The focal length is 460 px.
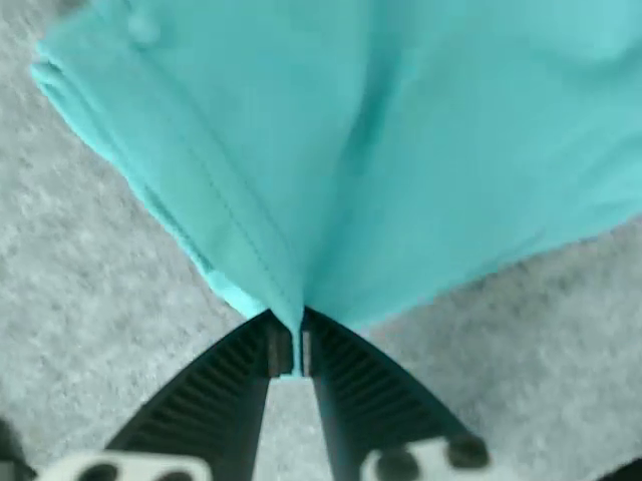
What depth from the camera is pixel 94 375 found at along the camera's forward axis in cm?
18.5

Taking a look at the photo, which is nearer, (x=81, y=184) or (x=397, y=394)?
(x=397, y=394)

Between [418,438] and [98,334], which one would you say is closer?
[418,438]

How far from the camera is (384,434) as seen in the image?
0.09 m

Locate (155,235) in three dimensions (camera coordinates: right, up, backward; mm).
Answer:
(-55, 0, -159)

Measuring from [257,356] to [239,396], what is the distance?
0.01 meters

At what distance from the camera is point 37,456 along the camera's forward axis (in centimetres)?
20.5

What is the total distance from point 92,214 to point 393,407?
116mm

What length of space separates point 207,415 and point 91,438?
15.1 centimetres

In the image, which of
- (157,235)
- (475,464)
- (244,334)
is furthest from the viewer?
(157,235)

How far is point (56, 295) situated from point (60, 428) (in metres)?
0.07

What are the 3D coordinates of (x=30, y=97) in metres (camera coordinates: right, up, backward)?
(-0.084, 0.041, -0.136)

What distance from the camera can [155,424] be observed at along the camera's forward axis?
8.8 centimetres

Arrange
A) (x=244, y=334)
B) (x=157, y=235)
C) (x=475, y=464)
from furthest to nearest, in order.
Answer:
(x=157, y=235) > (x=244, y=334) > (x=475, y=464)

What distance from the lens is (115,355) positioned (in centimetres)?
18.0

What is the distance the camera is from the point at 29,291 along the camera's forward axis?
166 mm

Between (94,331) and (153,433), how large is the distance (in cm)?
10.3

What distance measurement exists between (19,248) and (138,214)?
44 mm

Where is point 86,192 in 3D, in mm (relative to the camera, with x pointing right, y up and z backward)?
(-74, 15, -150)

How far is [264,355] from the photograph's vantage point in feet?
0.37

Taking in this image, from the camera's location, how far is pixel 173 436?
3.37 inches

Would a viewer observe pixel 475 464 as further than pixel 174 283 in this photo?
No

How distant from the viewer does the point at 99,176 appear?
0.15 metres
